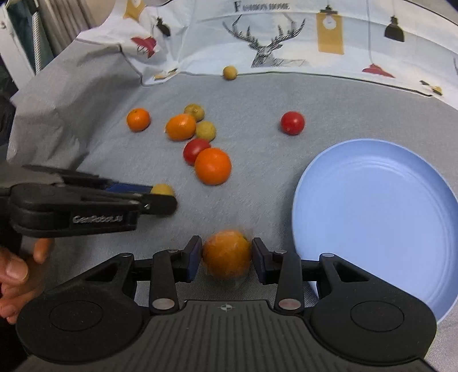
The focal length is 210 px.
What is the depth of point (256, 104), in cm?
30.8
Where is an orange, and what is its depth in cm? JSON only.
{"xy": [212, 166], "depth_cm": 21.6}
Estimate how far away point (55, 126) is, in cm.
23.4
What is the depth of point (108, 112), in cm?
35.1
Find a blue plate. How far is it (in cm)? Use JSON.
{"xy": [369, 203], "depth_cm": 18.5}
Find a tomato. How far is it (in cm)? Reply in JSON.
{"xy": [196, 145], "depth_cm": 24.4}
